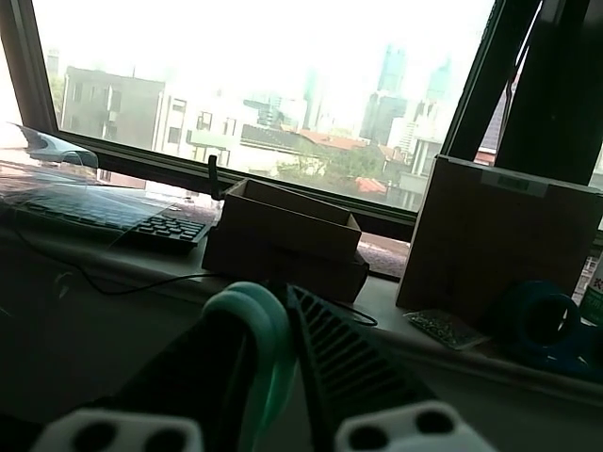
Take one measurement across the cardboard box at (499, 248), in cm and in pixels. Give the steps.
Physical span ≈ 20.2 cm
Endpoints: (416, 227), (580, 269)
Span in the image = √((580 - 416)² + (269 - 227)²) = 169 px
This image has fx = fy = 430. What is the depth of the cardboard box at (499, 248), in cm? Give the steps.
Depth = focal length · physical span / span in the image = 430 · 20.2 / 169 = 51.4 cm
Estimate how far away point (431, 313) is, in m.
0.538
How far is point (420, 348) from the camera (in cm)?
48.3
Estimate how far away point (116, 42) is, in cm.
91.7
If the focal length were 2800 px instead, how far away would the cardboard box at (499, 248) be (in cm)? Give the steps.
Depth = focal length · physical span / span in the image = 2800 · 20.2 / 169 = 334.7 cm
